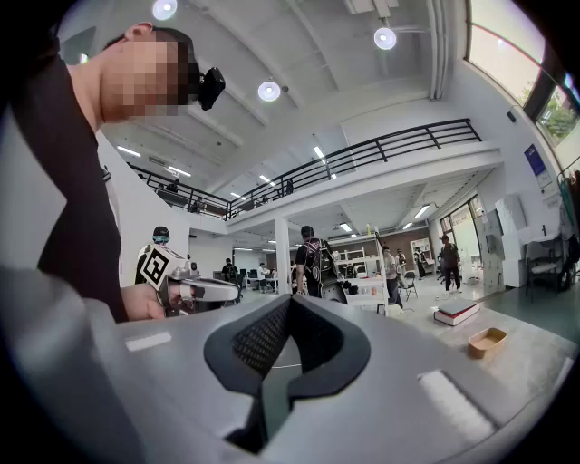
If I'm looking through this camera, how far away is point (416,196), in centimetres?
Around 272.4 centimetres

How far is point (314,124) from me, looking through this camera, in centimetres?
Around 363.1 centimetres

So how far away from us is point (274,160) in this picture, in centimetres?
Around 597.8 centimetres

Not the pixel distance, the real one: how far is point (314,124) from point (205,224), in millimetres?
Around 4814 millimetres

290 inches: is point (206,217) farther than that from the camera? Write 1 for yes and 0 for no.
0

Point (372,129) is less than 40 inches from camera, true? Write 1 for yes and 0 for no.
0

